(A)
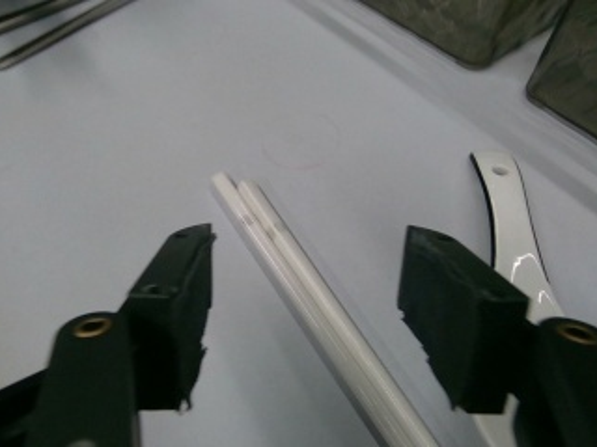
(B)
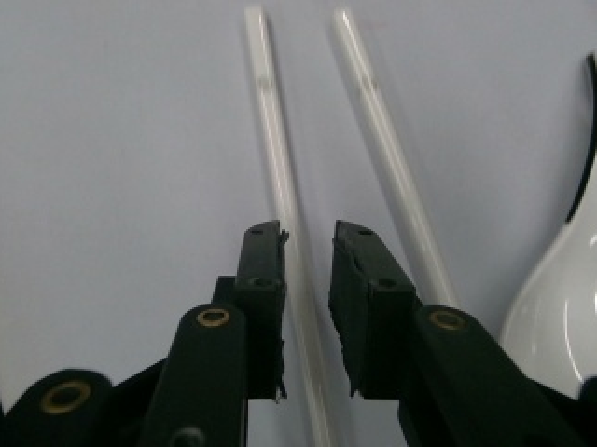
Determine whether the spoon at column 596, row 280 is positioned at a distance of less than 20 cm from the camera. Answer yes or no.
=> yes
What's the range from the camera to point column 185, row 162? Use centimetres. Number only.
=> 13.1
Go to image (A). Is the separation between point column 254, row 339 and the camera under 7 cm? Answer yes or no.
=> no
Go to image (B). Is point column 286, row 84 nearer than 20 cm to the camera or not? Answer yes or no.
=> yes
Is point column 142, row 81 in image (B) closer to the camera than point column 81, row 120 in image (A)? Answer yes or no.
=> yes
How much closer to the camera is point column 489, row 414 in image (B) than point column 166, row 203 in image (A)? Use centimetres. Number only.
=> 14.0
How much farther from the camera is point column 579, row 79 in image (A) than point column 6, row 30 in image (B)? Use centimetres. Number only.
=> 4.3
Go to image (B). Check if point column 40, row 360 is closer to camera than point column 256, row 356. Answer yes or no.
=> no
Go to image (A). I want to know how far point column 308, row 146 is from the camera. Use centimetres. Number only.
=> 20.2
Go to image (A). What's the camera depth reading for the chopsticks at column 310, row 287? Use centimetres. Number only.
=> 16.1
